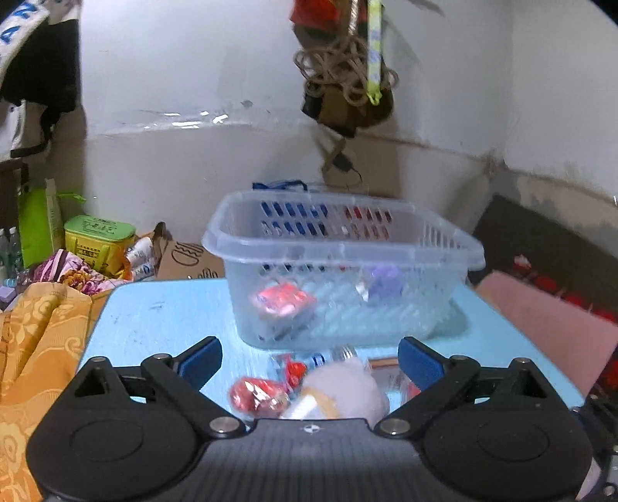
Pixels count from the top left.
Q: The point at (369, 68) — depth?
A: 595 mm.
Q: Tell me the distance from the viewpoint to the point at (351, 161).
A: 980 mm.
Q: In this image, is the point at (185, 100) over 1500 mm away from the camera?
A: No.
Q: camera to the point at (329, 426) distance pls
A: 60 mm.
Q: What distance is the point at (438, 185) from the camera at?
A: 1110 mm.
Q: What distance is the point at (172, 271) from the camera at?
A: 928 mm.
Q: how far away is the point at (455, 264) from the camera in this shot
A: 246 mm.
